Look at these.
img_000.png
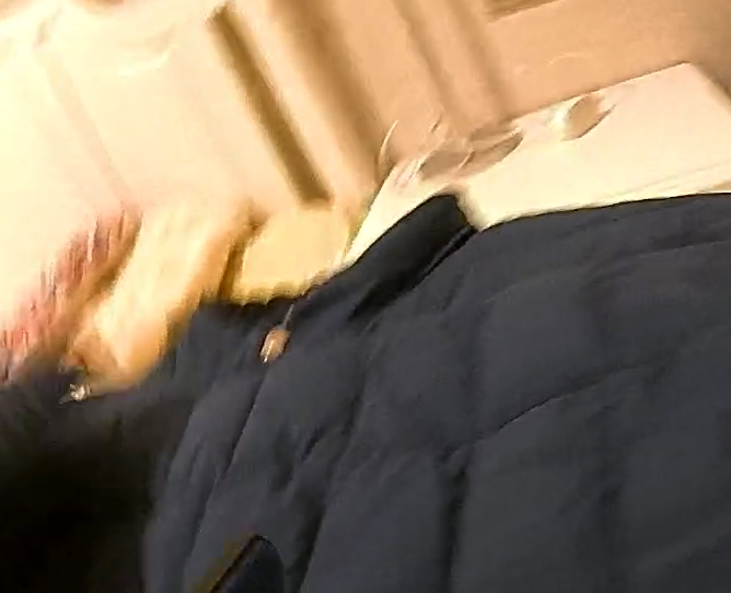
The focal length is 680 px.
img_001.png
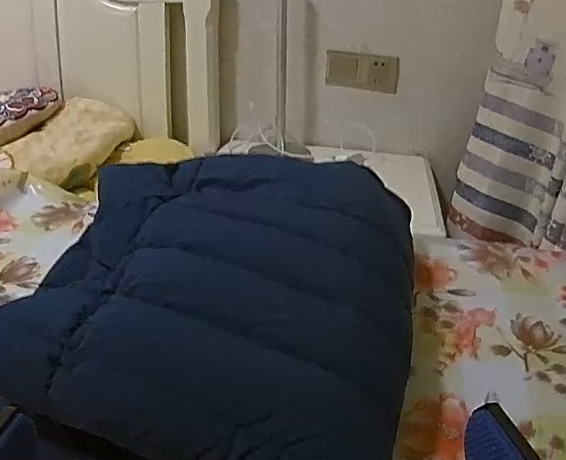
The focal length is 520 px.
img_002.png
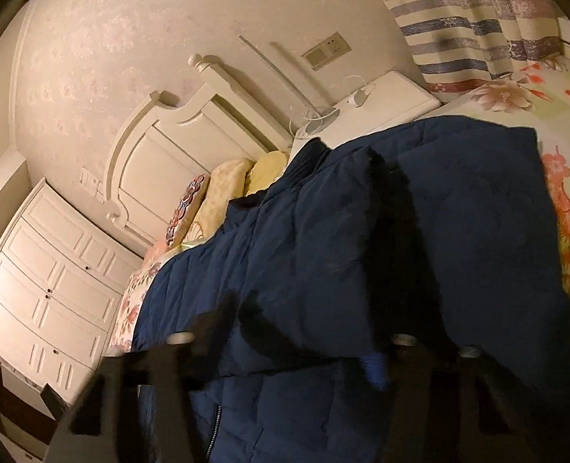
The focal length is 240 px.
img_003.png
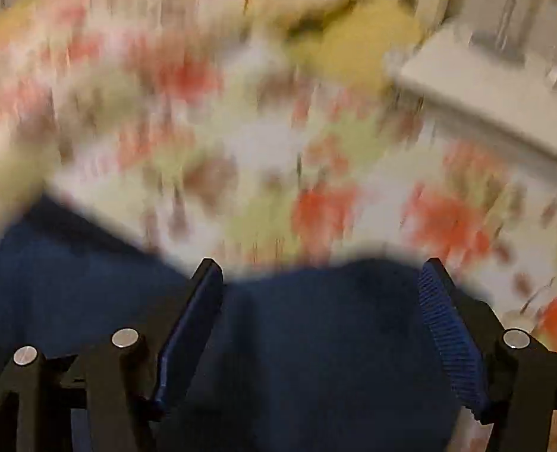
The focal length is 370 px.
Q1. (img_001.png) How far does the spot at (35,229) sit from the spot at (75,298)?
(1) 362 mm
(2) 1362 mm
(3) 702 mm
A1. 1

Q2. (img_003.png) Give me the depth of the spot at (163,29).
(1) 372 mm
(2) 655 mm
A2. 1

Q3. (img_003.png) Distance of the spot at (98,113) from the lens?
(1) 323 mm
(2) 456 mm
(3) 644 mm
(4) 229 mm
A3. 1

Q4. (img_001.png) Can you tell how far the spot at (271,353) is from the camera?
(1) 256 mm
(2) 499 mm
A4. 1

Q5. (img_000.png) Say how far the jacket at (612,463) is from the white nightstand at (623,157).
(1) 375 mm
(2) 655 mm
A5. 2

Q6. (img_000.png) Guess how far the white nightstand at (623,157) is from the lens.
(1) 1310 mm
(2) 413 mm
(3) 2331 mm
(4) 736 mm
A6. 4

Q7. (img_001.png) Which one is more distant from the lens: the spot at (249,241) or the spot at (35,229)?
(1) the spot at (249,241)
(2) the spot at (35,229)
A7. 2

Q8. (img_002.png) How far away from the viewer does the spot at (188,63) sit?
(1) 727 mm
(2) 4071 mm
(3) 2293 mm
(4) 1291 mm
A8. 1

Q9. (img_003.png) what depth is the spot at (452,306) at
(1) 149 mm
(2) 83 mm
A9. 2

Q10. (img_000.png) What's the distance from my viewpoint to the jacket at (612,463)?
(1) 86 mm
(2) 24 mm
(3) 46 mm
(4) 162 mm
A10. 4

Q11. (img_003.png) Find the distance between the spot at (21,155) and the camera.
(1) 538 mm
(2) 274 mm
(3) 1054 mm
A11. 2

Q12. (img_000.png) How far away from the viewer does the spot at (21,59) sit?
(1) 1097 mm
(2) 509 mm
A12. 1

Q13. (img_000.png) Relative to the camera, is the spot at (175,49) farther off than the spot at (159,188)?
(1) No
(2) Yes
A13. 1

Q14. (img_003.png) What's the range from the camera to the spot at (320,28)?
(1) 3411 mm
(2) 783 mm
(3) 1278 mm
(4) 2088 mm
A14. 2

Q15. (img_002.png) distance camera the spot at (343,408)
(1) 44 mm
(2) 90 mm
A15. 2

